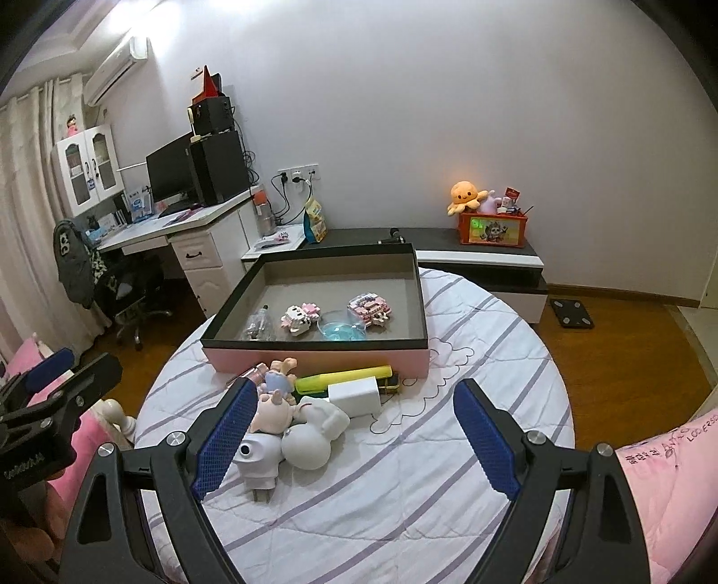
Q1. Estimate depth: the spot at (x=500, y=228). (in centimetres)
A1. 111.2 cm

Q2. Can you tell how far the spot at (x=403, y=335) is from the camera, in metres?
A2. 0.354 m

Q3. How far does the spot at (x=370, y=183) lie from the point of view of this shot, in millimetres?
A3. 1338 mm

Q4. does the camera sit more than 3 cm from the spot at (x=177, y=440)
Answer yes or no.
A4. yes

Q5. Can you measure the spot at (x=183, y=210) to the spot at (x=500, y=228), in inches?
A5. 67.0 in

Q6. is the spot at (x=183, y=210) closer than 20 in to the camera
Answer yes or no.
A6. no

